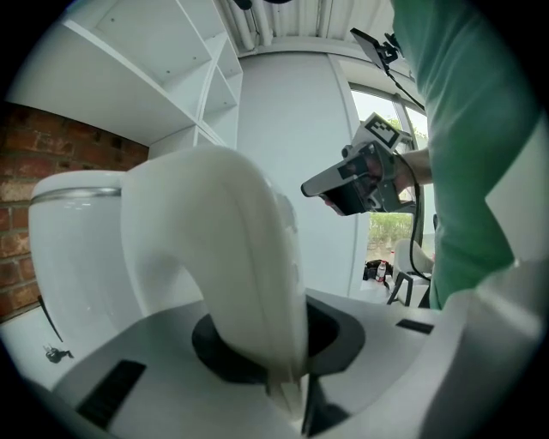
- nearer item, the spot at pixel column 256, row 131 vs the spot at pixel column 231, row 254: spot at pixel column 231, row 254
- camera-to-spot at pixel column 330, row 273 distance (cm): 89.8
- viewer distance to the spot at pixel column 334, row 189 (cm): 20.6
